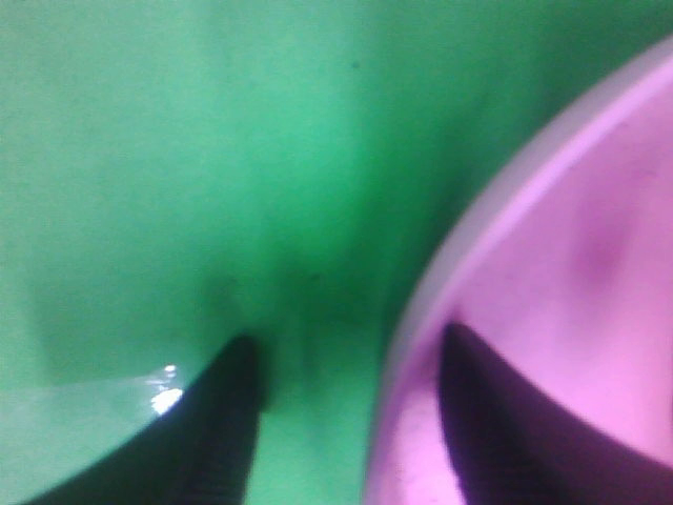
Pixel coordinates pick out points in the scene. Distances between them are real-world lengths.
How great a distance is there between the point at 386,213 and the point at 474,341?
3.2 cm

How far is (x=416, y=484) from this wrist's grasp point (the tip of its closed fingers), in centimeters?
3.3

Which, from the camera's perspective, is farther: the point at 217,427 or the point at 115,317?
the point at 115,317

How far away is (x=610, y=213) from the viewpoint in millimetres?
107

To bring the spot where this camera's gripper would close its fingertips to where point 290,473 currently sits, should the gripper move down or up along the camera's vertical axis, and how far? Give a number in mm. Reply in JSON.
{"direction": "down", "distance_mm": 26}

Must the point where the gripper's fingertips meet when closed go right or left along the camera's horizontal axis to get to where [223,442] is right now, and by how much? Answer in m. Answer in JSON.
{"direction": "left", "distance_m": 0.019}

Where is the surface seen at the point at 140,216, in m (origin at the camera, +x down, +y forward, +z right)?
(-0.003, 0.103, -0.038)

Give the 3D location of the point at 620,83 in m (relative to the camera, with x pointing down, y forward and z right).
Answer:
(-0.028, 0.100, 0.053)

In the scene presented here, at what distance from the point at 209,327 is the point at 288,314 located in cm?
1.7

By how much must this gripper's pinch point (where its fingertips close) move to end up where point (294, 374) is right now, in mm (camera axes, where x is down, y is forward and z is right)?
(0, -5, -9)

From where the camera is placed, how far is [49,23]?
8.9 centimetres

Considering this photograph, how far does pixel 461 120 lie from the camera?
10.2 cm

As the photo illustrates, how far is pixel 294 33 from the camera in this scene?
95mm

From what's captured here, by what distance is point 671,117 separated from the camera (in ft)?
0.330

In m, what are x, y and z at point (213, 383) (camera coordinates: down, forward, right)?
(0.025, 0.089, -0.021)

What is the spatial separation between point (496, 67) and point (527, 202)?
2.6 centimetres

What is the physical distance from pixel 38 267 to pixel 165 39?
51mm

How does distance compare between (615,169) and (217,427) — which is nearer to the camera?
(217,427)

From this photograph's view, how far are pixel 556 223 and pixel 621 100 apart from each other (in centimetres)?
2.5

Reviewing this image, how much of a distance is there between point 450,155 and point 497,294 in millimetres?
31

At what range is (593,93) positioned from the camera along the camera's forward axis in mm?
101

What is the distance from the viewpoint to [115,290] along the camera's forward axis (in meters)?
0.108

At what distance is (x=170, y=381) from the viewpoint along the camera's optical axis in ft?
0.379

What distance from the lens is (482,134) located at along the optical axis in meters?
0.103
